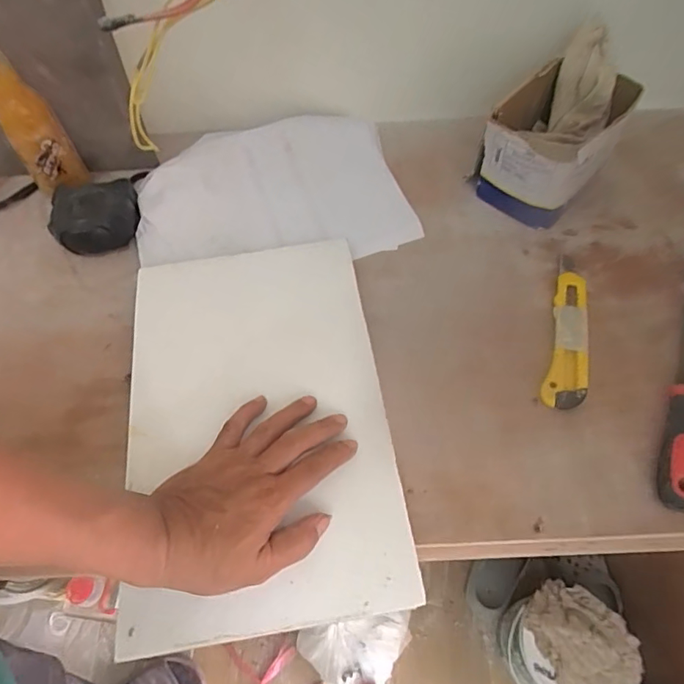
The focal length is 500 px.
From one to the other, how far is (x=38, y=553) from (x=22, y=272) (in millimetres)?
354

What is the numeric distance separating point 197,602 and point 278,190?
40.8cm

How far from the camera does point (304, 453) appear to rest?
0.375 m

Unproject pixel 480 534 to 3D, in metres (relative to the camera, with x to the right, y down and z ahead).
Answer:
(0.107, 0.149, 0.389)

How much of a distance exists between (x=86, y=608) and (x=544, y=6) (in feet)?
3.383

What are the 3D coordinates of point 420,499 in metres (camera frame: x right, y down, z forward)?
(0.063, 0.127, 0.405)

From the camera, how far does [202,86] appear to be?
1.731 ft

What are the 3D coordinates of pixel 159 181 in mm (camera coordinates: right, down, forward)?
(-199, -175, 549)

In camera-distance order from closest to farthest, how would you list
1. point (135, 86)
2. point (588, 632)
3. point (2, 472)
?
1. point (2, 472)
2. point (135, 86)
3. point (588, 632)

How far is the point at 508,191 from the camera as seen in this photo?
519mm

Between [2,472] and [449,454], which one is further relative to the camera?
[449,454]

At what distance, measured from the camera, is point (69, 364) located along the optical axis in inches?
18.64

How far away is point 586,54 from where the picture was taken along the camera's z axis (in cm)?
50.7

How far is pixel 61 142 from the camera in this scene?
526 millimetres

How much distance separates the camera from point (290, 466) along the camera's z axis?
1.213ft

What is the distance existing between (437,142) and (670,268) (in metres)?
0.289

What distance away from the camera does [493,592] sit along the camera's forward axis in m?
1.019

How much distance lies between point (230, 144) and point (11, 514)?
1.499 ft

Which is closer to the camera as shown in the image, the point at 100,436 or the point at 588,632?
the point at 100,436

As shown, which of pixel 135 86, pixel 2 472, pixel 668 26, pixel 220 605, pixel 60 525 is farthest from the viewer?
pixel 668 26

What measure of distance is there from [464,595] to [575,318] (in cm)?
79.2

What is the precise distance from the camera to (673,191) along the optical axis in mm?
563

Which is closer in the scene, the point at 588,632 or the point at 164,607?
the point at 164,607
